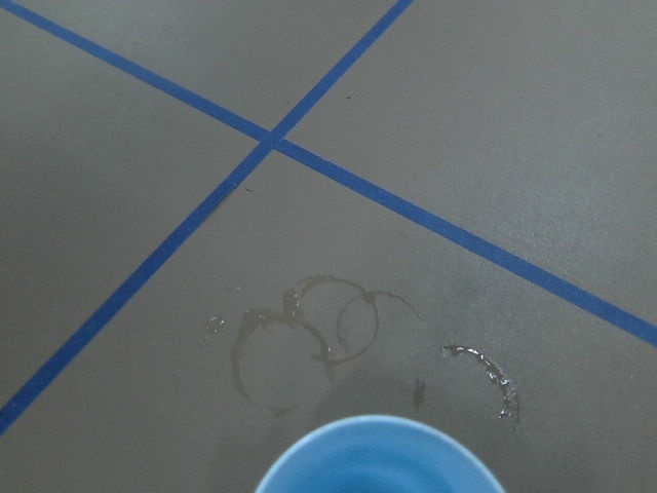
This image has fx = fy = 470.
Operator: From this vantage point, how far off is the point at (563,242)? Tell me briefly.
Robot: The point at (563,242) is at a depth of 25.4 centimeters.
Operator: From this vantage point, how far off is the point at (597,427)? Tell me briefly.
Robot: The point at (597,427) is at a depth of 20.9 centimeters.
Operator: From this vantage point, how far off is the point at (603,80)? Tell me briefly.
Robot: The point at (603,80) is at a depth of 31.2 centimeters.
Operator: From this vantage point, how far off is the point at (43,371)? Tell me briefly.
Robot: The point at (43,371) is at a depth of 23.1 centimeters.
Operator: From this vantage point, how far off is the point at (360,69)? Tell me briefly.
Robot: The point at (360,69) is at a depth of 32.6 centimeters.
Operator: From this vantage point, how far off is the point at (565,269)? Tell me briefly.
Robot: The point at (565,269) is at a depth of 24.7 centimeters.
